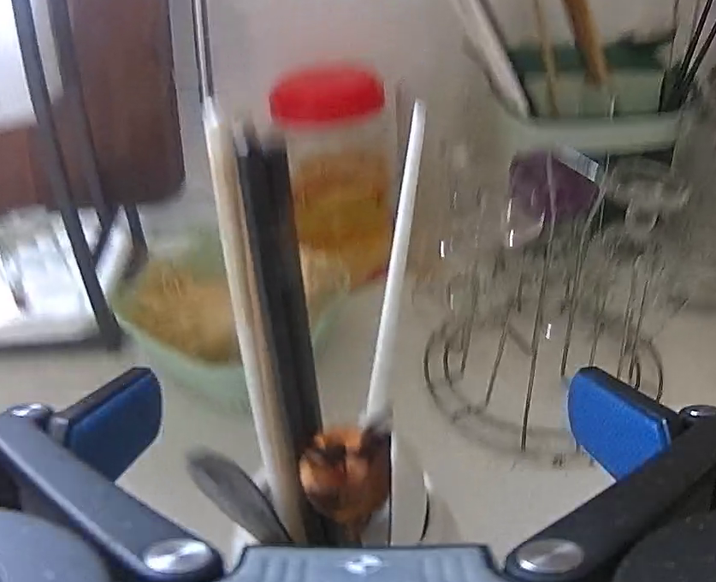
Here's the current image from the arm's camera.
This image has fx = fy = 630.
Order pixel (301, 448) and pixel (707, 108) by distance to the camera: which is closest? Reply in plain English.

Closer: pixel (301, 448)

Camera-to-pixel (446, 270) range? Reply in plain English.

41.9 centimetres or so.

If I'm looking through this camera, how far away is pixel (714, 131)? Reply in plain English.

The camera is 39.7 centimetres from pixel (714, 131).

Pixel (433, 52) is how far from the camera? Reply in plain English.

Somewhere near 53.6 centimetres.

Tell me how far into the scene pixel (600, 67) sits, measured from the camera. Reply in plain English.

Close to 45.8 centimetres.

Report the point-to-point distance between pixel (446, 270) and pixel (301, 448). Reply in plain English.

It comes to 24.3 centimetres.

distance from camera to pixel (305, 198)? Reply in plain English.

Maybe 50.7 centimetres.

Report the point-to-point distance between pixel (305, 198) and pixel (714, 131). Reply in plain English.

Just about 32.4 centimetres.

